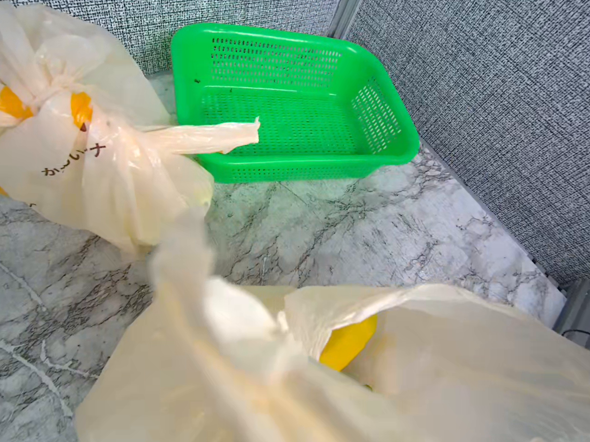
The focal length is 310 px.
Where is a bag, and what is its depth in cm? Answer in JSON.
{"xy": [52, 111], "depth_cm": 20.9}
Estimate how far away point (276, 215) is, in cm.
46.2
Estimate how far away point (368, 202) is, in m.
0.527
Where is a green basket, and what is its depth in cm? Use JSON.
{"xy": [317, 88], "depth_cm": 61.2}
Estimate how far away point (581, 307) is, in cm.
53.8
